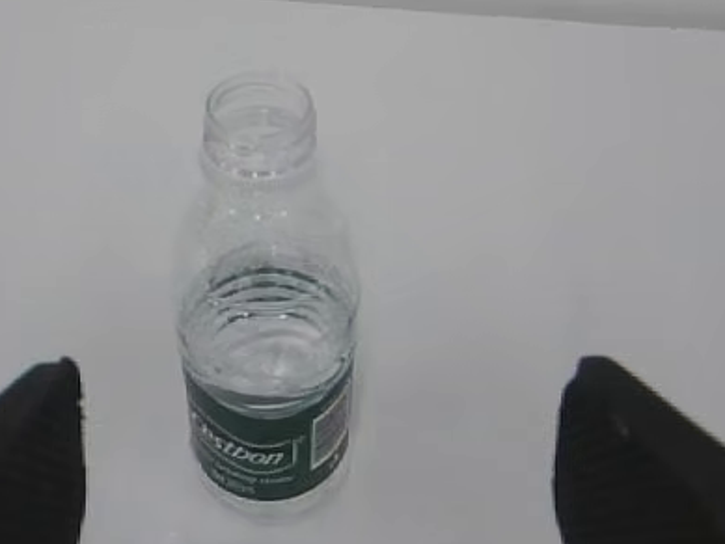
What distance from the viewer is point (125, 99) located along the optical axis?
50.8cm

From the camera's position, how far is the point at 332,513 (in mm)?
350

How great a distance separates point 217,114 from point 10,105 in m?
0.309

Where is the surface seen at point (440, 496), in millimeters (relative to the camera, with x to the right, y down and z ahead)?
(29, 84, 356)

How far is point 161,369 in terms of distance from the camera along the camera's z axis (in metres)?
0.389

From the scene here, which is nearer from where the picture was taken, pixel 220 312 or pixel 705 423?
pixel 220 312

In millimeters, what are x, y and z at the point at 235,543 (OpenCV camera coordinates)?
(-46, 98, 340)

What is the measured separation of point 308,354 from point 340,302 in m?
0.018

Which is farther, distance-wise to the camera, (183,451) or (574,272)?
(574,272)

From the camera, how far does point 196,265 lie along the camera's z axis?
0.877 ft

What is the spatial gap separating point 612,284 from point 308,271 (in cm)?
20.9

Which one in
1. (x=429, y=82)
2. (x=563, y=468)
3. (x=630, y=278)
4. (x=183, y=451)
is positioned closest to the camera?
(x=563, y=468)

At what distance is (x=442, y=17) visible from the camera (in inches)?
22.64

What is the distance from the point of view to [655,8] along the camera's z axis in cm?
59.3

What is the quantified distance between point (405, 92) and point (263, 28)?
0.349ft

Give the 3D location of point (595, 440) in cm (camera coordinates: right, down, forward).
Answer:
(2.6, 1.9, 10.6)

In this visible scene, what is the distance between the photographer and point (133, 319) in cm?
40.6

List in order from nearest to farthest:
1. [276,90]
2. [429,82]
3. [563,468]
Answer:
[563,468], [276,90], [429,82]

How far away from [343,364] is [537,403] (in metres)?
0.124

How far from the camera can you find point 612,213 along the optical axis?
462 millimetres

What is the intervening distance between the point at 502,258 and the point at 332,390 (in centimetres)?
17.1

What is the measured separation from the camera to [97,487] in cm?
35.2

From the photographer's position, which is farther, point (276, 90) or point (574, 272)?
point (574, 272)
